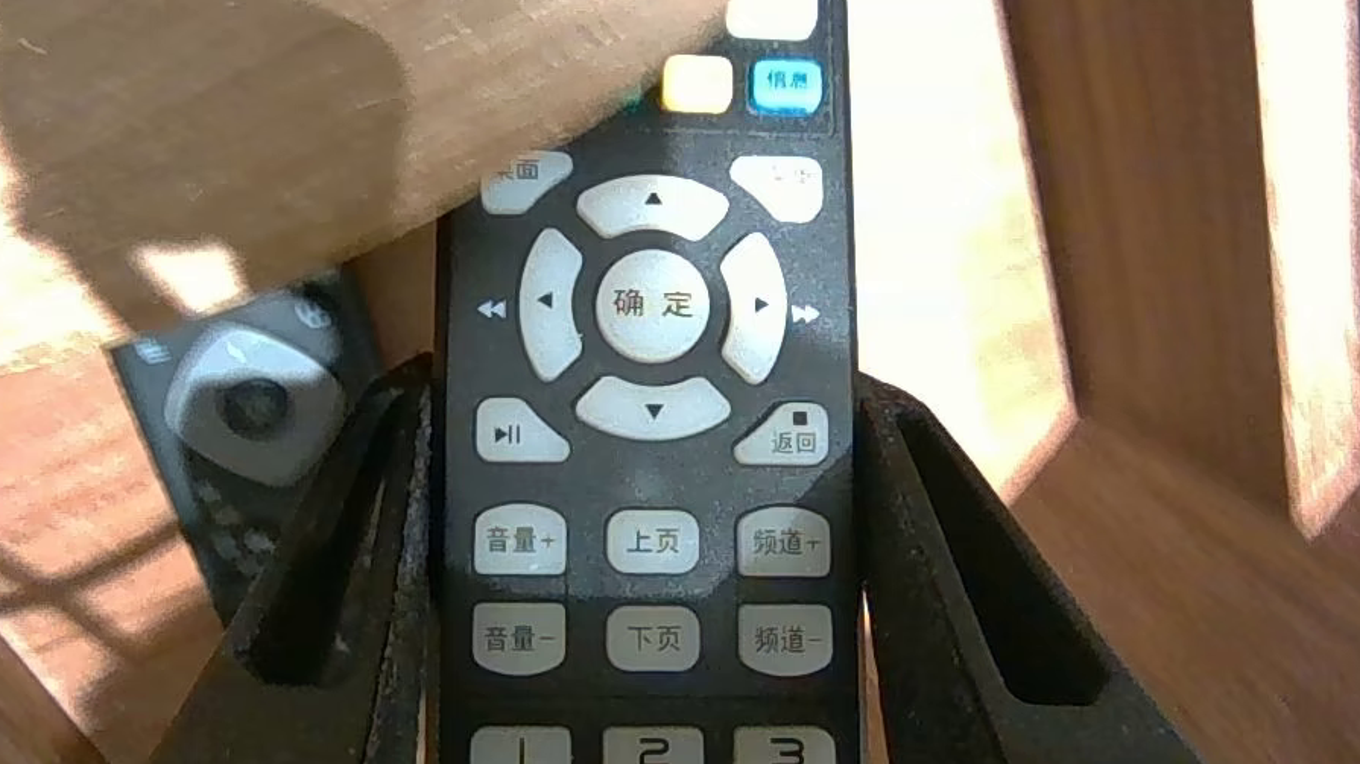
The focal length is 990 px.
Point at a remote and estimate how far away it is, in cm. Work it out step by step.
Pixel: (646, 708)
Edges: (439, 458), (850, 451)
Apparent size = sqrt((850 - 439)^2 + (458 - 451)^2) = 411 px
True size: about 3.9 cm
Distance from the camera = focal length * true size / apparent size = 990 * 3.9 / 411 = 9.4 cm
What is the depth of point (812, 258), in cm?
9.5
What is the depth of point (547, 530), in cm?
9.3
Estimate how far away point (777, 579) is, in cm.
9.3
